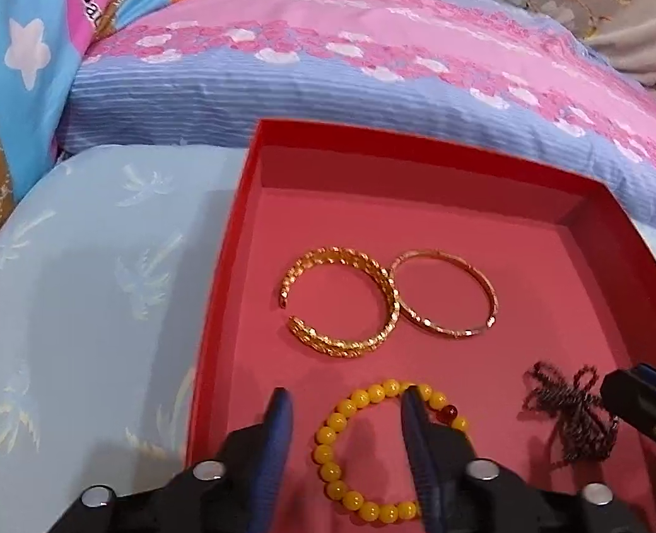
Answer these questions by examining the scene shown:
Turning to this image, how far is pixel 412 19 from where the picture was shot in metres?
0.49

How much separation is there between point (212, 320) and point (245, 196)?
0.233 ft

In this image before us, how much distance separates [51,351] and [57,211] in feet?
0.35

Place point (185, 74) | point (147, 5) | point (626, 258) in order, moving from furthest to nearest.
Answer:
point (147, 5), point (185, 74), point (626, 258)

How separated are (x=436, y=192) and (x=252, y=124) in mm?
155

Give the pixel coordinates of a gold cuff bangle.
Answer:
(339, 299)

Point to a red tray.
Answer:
(244,214)

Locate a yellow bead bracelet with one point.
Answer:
(345, 454)

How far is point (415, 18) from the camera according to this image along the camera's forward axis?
1.644 feet

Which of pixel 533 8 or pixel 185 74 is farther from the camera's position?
pixel 533 8

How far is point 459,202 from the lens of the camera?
0.800 feet

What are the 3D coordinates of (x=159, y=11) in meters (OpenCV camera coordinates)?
(-0.225, -0.344, 0.400)

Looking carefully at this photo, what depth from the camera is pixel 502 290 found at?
0.21 meters

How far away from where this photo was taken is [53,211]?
0.679 ft

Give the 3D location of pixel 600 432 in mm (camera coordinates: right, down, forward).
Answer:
(131, 78, 140)

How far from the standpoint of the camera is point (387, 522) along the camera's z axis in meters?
0.12

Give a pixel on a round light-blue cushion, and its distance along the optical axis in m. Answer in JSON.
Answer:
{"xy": [48, 340], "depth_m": 0.151}

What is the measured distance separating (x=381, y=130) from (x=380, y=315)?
0.10m

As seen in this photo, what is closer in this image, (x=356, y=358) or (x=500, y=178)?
(x=356, y=358)

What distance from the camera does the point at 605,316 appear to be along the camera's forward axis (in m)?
0.20

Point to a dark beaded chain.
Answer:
(572, 410)

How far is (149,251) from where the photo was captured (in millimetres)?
194

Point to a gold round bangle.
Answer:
(444, 291)
